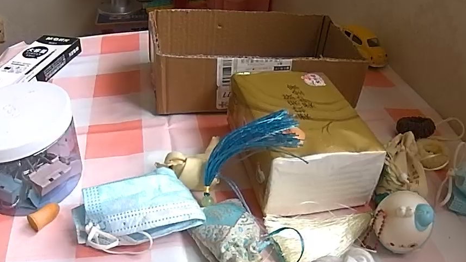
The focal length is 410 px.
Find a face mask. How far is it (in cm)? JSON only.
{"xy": [139, 209], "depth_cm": 28.1}
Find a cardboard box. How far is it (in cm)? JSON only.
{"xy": [294, 47], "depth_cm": 53.0}
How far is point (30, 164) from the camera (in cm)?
28.8
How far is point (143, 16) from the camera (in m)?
1.176
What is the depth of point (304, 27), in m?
0.515
